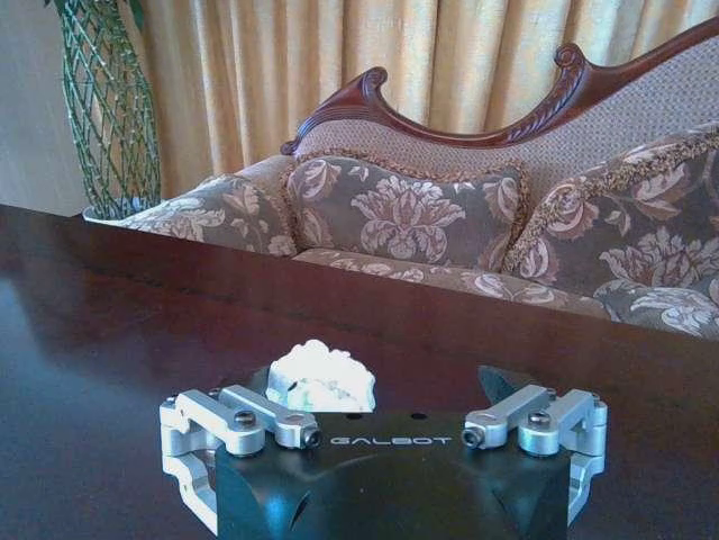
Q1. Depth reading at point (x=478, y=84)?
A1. Around 1.78 meters.

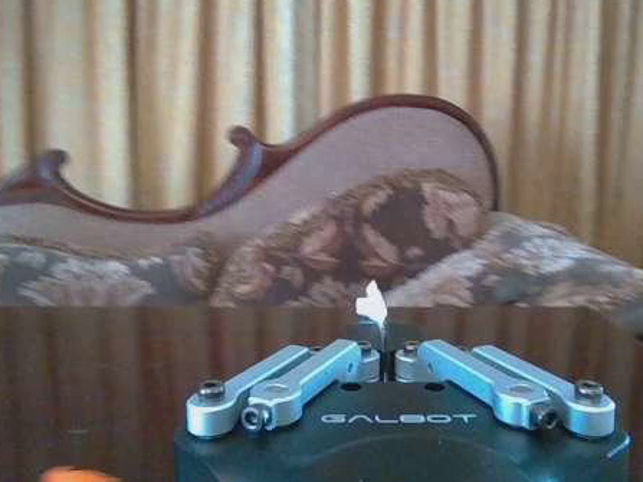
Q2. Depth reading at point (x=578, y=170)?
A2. Around 2.26 meters.

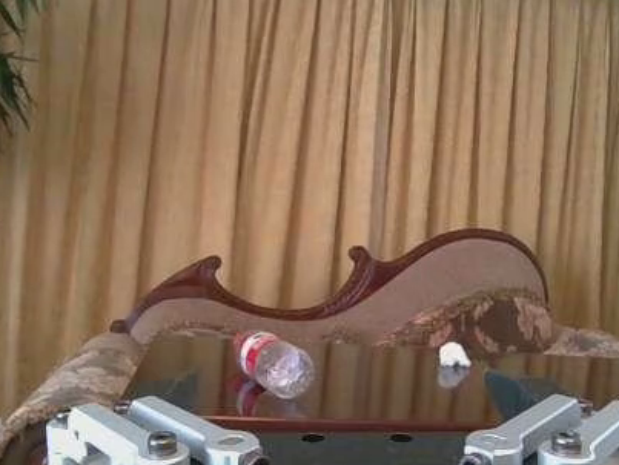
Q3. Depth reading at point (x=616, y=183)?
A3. Around 3.18 meters.

